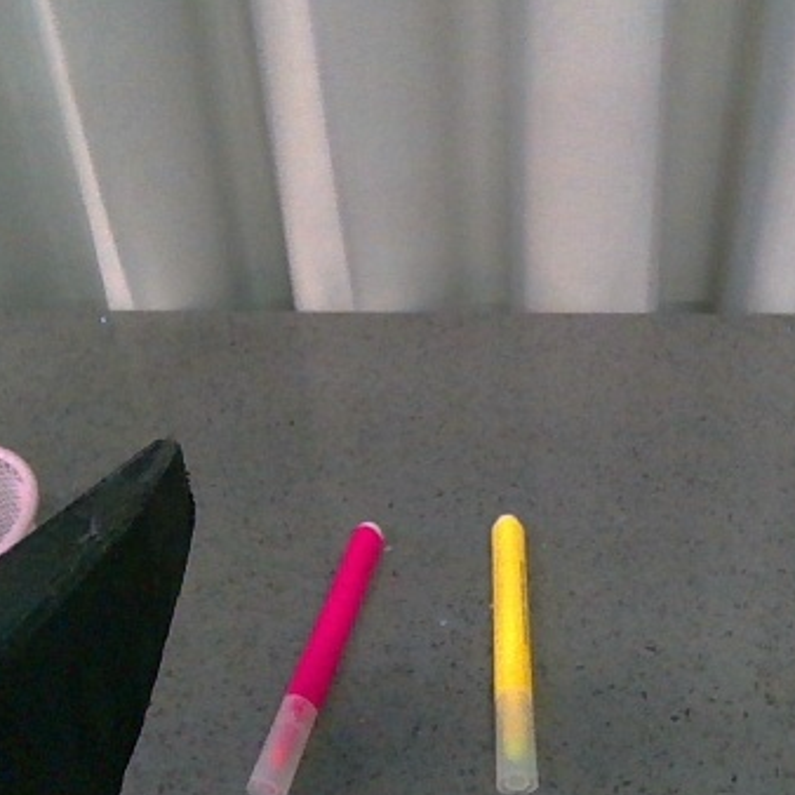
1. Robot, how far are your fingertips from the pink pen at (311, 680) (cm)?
The fingertips are 33.1 centimetres from the pink pen at (311, 680).
